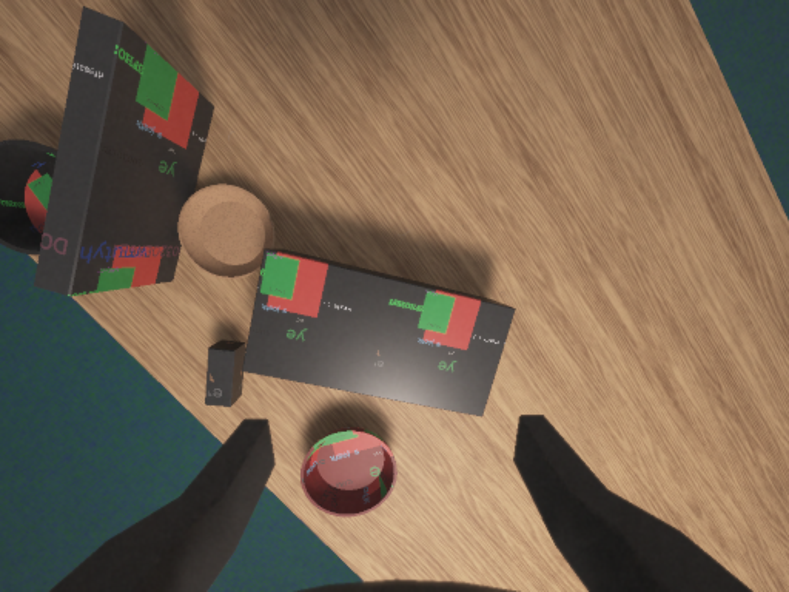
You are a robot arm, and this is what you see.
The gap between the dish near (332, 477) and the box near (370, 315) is 0.046 metres.
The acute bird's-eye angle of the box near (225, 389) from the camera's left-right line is 81 degrees.
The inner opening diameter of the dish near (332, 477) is 0.081 metres.
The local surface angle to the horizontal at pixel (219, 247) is 0 degrees.
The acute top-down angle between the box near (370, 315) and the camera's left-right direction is 14 degrees.
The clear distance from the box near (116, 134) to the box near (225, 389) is 0.062 metres.
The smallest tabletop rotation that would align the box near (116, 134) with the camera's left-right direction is 71 degrees.
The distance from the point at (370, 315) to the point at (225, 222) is 0.144 metres.
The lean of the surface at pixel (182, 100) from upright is 0 degrees.
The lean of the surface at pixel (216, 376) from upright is 90 degrees.
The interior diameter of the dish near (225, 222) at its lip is 0.071 metres.
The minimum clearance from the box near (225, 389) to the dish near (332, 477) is 0.076 metres.
